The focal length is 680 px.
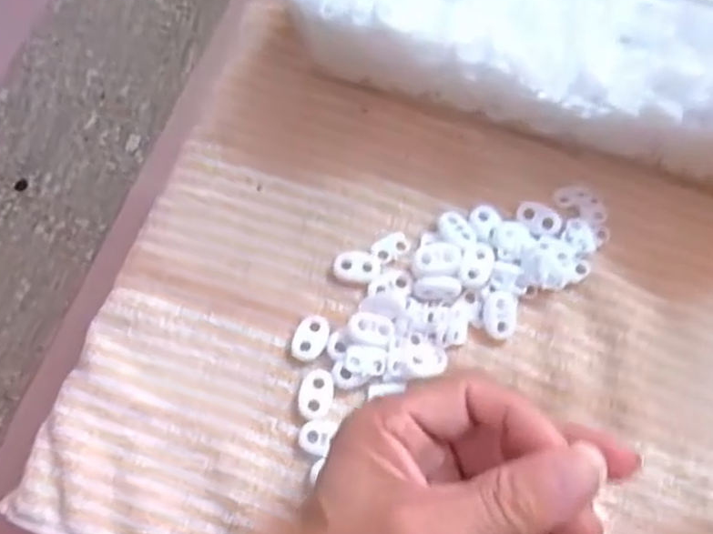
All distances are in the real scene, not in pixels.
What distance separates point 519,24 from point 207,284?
0.195m

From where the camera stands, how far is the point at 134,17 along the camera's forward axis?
103.1 centimetres

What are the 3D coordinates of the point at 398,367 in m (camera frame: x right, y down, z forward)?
(0.019, 0.046, 0.310)

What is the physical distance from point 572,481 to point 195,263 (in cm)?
20.9

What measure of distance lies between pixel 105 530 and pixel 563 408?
20.9cm

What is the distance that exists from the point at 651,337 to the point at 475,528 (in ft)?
0.532

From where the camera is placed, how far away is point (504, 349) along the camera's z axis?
32.0 cm

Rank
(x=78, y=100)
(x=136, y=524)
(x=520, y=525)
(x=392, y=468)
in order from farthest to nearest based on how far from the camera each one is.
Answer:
(x=78, y=100) > (x=136, y=524) > (x=392, y=468) > (x=520, y=525)

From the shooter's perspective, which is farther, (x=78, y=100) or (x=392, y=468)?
(x=78, y=100)

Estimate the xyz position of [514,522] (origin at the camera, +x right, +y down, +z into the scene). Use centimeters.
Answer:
(4.6, 7.5, 20.1)

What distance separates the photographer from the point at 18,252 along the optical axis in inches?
34.72

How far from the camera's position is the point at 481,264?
12.75 inches

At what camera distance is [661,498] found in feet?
0.981

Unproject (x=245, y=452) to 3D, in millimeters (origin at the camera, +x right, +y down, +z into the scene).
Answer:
(-50, 83, 307)

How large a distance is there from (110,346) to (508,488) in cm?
20.1

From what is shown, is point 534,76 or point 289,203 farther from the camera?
point 289,203

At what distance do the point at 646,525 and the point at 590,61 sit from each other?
0.208 metres

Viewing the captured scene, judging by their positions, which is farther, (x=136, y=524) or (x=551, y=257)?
(x=551, y=257)

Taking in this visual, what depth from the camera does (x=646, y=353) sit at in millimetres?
317

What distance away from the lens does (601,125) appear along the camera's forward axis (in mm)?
310

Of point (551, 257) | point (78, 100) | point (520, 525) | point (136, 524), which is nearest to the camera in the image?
point (520, 525)

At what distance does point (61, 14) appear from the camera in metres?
1.010

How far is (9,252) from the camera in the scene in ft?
2.889
